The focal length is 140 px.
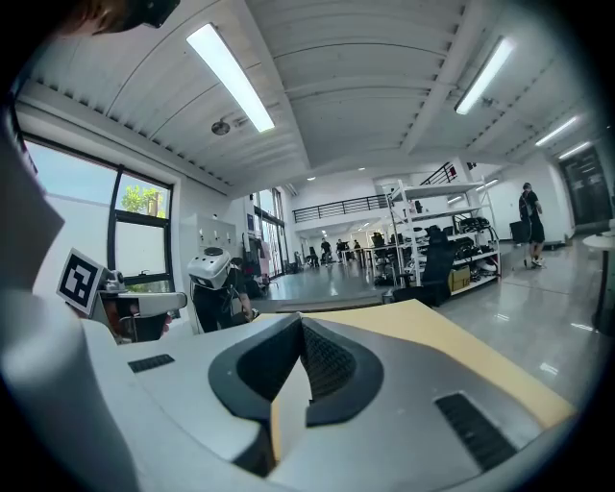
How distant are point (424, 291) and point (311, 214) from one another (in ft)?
13.071

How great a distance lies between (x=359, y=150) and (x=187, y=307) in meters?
3.856

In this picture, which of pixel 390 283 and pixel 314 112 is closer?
pixel 314 112

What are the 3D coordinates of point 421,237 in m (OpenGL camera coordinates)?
(1.677, 0.105, -1.763)

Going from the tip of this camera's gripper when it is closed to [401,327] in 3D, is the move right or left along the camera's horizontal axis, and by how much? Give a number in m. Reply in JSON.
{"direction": "right", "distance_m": 0.425}

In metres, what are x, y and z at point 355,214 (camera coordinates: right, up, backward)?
(1.667, 1.007, -4.612)

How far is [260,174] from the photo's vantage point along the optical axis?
8.928 feet

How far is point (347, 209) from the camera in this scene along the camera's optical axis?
4644 mm

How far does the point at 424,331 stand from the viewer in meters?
0.430

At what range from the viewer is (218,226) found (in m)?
2.066

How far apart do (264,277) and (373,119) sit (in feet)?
12.656

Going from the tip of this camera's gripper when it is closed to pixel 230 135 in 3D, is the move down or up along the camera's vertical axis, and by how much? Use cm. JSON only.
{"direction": "up", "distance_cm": 155.5}

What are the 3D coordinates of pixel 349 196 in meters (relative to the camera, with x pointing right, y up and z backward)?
(1.500, 1.638, -4.638)

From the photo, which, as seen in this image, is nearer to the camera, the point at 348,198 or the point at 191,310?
the point at 191,310

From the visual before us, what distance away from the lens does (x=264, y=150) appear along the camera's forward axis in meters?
2.053

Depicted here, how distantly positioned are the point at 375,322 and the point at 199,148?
280.9cm

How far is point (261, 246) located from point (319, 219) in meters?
2.235

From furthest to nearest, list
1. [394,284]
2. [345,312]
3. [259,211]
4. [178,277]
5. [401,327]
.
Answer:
[259,211], [394,284], [178,277], [345,312], [401,327]

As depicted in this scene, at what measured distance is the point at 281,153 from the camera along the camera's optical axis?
219.8 centimetres

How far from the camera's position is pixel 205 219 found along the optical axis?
5.938 ft

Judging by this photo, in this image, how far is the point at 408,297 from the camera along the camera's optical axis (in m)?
1.321

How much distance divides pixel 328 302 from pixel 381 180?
452.4 centimetres

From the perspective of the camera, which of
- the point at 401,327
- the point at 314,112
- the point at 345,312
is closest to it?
the point at 401,327

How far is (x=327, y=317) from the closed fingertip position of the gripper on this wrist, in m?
0.763

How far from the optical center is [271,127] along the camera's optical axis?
50.55 inches

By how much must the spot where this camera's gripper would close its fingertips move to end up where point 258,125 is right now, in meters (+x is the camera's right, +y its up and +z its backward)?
(-0.479, 1.302, -1.119)
